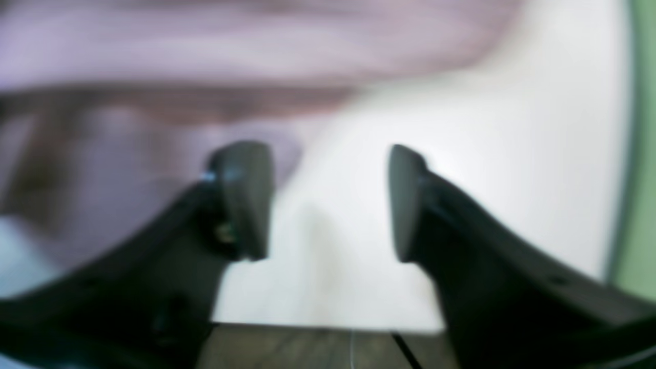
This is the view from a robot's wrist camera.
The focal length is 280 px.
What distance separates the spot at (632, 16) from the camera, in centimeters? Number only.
19.5
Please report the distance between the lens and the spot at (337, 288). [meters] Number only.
0.167
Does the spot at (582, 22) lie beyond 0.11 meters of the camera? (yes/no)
yes
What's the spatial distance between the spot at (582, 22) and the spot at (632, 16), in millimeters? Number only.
48
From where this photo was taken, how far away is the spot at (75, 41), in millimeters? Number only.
130
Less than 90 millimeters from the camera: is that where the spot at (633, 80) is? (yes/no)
no
